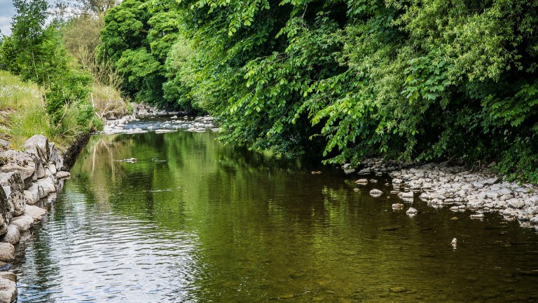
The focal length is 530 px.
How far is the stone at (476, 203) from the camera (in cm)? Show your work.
Opposite edges: (467, 203), (484, 203)
Actual size ≈ 39.2 cm
Size in the image = 484 - 467 = 17 px
Depth = focal length × actual size / size in the image = 530 × 39.2 / 17 = 1222.1 cm
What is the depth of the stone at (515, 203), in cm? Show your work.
Opposite edges: (506, 202), (525, 203)
Actual size ≈ 39.5 cm
Size in the image = √((525 - 506)² + (203 - 202)²) = 19 px
Depth = focal length × actual size / size in the image = 530 × 39.5 / 19 = 1101.8 cm
